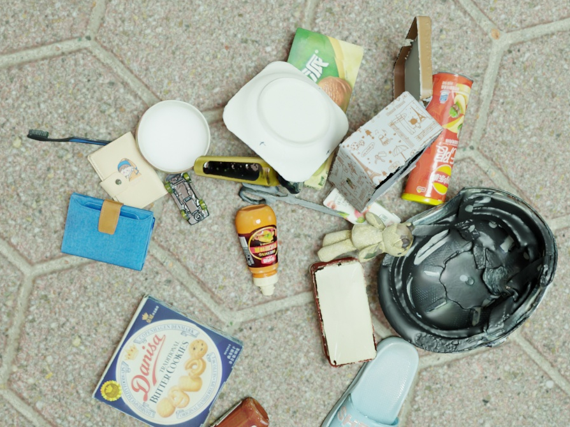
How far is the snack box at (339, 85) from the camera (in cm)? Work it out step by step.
Edges: (344, 40), (304, 185)
Actual size across the view ≈ 24.3 cm
Size in the image = √((344 − 304)² + (185 − 40)²) = 150 px
Focal length ≈ 590 px
Depth = focal length × actual size / size in the image = 590 × 24.3 / 150 = 95.6 cm
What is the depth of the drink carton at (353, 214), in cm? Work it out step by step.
Edges: (324, 198), (399, 222)
Actual size across the view ≈ 13.0 cm
Size in the image = √((399 − 324)² + (222 − 198)²) = 79 px
Depth = focal length × actual size / size in the image = 590 × 13.0 / 79 = 97.1 cm
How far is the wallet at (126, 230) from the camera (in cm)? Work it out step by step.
Edges: (65, 223), (149, 243)
Actual size across the view ≈ 13.7 cm
Size in the image = √((149 − 65)² + (243 − 223)²) = 86 px
Depth = focal length × actual size / size in the image = 590 × 13.7 / 86 = 94.0 cm
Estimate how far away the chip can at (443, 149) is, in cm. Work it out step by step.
Edges: (455, 73), (421, 203)
Actual size across the view ≈ 22.0 cm
Size in the image = √((455 − 421)² + (203 − 73)²) = 134 px
Depth = focal length × actual size / size in the image = 590 × 22.0 / 134 = 96.9 cm
